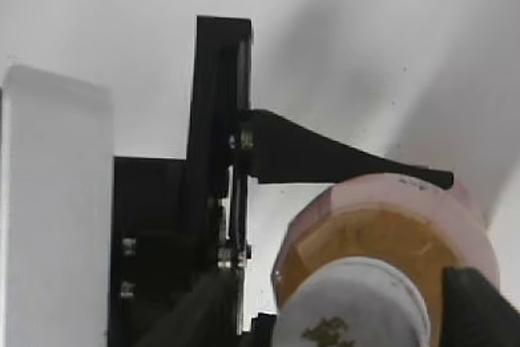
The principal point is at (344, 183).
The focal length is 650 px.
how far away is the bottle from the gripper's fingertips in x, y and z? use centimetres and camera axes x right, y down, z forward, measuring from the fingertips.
(1.5, -1.0, 4.4)
